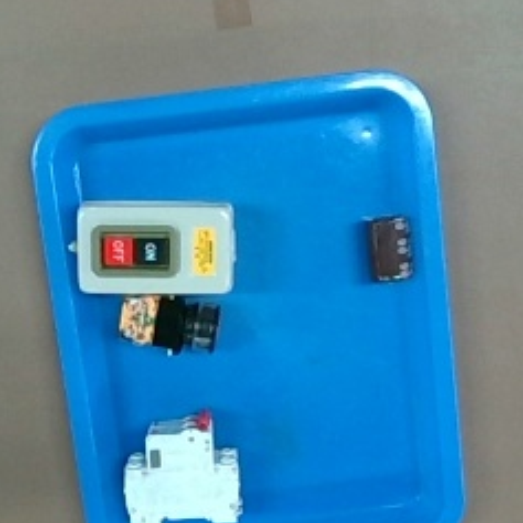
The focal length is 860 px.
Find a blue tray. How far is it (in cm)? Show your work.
Pixel: (329, 371)
Edges: (61, 351), (447, 304)
Size in pixels = √((447 − 61)² + (351 − 304)²) = 389 px
Physical size ≈ 26.2 cm
Distance from the camera = focal length × physical size / size in pixels = 860 × 26.2 / 389 = 57.9 cm
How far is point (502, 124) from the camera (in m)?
0.585
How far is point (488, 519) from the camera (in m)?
0.631
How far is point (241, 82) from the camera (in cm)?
58.0
